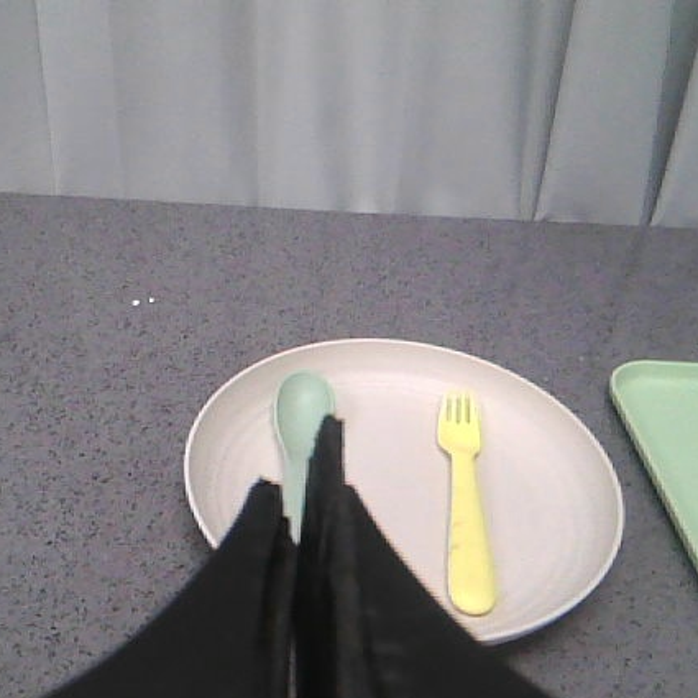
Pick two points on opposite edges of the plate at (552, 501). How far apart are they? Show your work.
True size ~ 22.3 cm
Opposite edges: (207, 402), (617, 548)
Size in pixels = sqrt((617 - 207)**2 + (548 - 402)**2) = 435 px
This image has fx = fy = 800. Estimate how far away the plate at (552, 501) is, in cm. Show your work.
Distance = focal length * true size / size in pixels = 800 * 22.3 / 435 = 41.0 cm
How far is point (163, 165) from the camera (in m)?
0.719
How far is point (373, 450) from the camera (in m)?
0.466
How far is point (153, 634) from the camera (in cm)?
7.4
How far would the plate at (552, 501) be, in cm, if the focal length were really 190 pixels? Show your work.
Distance = focal length * true size / size in pixels = 190 * 22.3 / 435 = 9.7 cm
